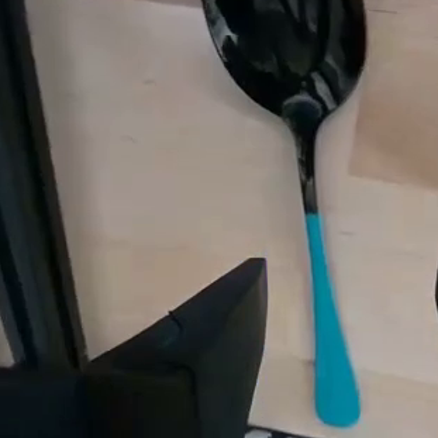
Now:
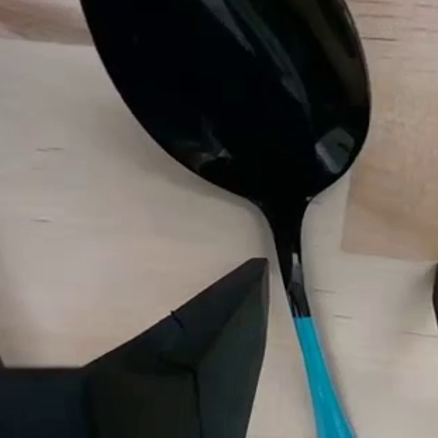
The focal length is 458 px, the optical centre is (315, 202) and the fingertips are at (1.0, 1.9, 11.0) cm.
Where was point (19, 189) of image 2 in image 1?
[118, 111]
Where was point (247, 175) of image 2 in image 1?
[278, 86]
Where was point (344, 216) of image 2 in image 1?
[352, 146]
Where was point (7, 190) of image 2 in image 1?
[109, 111]
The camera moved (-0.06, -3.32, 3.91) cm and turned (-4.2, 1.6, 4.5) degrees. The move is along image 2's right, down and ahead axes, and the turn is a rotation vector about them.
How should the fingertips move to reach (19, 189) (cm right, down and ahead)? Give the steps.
In image 1: (118, 111)
Lens distortion: small
With the camera's turn undone = (118, 111) rotated by (4.2, -1.6, -4.5) degrees = (91, 91)
Disparity in y = 91 − 189 = -98 px
Pixels from centre = 91 − 202 = -111 px
Depth = (focal length × move down − pixels from centre × move ahead) / disparity = (458 × (-3.32) − (-111) × 3.91) / (-98) = (-1520.56 − (-434.01)) / (-98) = -1086.55 / (-98) = 11.1 cm
Right of the camera = (x − centre x) × depth / focal length = (19 − 315) × 11.1 / 458 = -7.2 cm
Down from the camera = (y − centre y) × depth / focal length = (189 − 202) × 11.1 / 458 = -0.3 cm
Offset = (right, down, depth) − fingertips = (-7.2, -0.3, 11.1) − (1.0, 1.9, 11.0) = (-8.2, -2.2, 0.1) cm
Between the fingers? no
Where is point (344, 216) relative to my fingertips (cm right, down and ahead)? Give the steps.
In image 1: (352, 146)
Lens distortion: small
With the camera's turn undone = (352, 146) rotated by (4.2, -1.6, -4.5) degrees = (334, 109)
Disparity in y = 109 − 216 = -107 px
Pixels from centre = 109 − 202 = -93 px
Depth = (focal length × move down − pixels from centre × move ahead) / disparity = (458 × (-3.32) − (-93) × 3.91) / (-107) = (-1520.56 − (-363.63)) / (-107) = -1156.93 / (-107) = 10.8 cm
Right of the camera = (x − centre x) × depth / focal length = (344 − 315) × 10.8 / 458 = 0.7 cm
Down from the camera = (y − centre y) × depth / focal length = (216 − 202) × 10.8 / 458 = 0.3 cm
Offset = (right, down, depth) − fingertips = (0.7, 0.3, 10.8) − (1.0, 1.9, 11.0) = (-0.3, -1.6, -0.2) cm
Between the fingers? maybe
